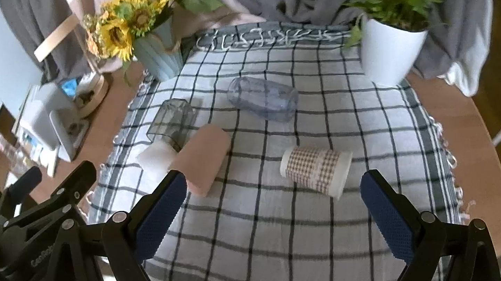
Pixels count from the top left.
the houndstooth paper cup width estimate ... 5.5cm
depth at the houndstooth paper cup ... 26.4cm
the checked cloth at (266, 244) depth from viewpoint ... 25.9cm
